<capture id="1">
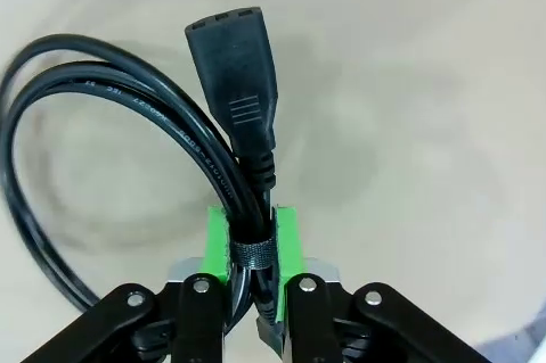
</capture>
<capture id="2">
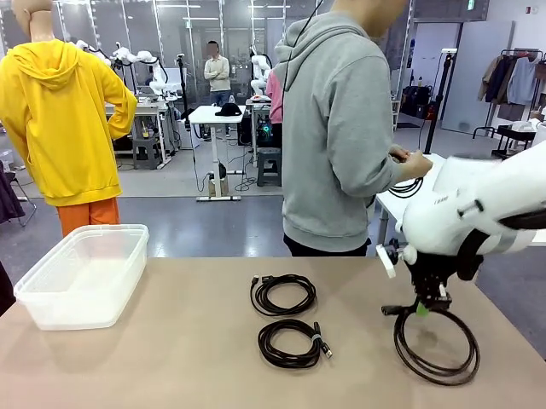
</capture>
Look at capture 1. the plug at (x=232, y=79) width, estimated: 2.0 cm
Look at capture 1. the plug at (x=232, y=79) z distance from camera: 11.8 cm
